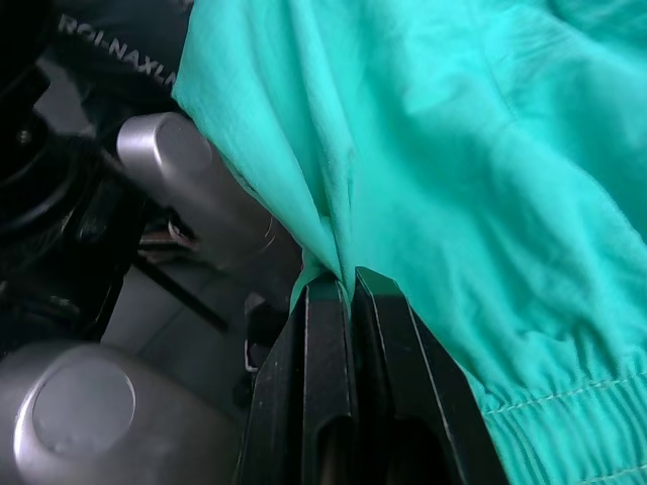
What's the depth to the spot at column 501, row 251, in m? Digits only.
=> 0.110
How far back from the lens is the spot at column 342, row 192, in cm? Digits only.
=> 9.0
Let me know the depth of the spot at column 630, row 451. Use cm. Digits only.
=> 8.6
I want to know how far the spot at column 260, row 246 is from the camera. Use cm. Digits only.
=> 44.5
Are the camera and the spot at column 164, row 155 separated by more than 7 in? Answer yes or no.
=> Yes.
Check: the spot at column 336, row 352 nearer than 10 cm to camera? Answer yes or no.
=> Yes.
